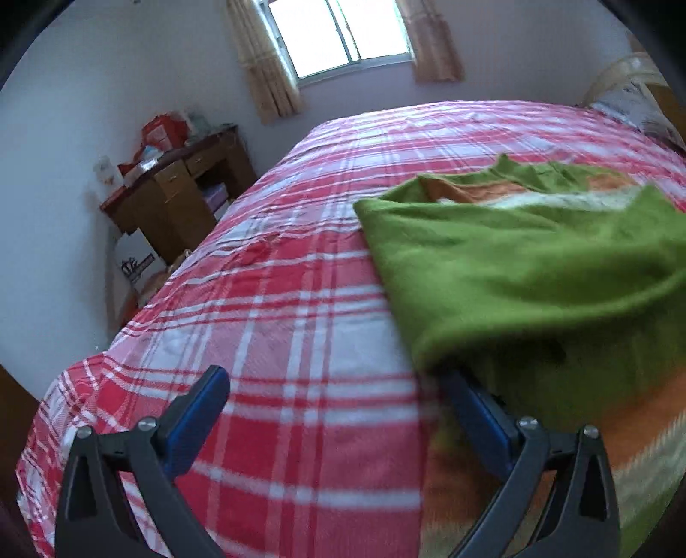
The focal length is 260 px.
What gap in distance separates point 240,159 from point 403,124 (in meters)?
1.66

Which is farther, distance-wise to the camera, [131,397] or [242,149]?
[242,149]

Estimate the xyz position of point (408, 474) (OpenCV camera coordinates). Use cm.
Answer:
(3.1, 7.5, 8.6)

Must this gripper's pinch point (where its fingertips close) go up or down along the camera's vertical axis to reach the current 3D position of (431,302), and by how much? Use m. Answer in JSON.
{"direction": "up", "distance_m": 0.030}

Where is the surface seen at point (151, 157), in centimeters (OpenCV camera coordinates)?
(-115.3, -84.8, 119.2)

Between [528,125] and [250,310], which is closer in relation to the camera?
[250,310]

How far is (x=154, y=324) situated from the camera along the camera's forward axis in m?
0.22

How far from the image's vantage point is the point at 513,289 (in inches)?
4.25

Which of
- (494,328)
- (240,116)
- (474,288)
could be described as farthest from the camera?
(240,116)

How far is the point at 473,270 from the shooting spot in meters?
0.13

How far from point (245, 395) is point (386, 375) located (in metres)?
0.08

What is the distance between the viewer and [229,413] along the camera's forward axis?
0.13 m

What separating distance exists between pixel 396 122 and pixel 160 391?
81.5cm

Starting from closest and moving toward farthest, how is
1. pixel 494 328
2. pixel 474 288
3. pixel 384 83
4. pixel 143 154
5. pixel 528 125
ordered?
pixel 494 328
pixel 474 288
pixel 528 125
pixel 143 154
pixel 384 83

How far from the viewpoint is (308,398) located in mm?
125

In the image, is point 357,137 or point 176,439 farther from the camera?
point 357,137

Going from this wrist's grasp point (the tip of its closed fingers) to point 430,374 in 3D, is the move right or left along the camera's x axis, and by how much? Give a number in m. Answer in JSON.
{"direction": "right", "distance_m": 0.045}

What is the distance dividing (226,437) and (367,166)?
1.182 ft

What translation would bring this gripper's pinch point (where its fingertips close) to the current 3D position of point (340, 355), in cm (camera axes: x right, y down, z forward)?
(0.4, -0.1, 0.7)

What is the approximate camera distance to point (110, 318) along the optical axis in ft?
3.78

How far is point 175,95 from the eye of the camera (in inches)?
59.17

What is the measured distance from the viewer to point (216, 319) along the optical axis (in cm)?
18.7

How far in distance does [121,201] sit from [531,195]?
1747mm

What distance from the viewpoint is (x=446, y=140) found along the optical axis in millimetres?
388

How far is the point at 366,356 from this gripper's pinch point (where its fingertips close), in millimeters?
17

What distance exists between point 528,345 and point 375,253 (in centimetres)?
11.5

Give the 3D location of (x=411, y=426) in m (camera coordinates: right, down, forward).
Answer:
(0.034, 0.059, 0.101)
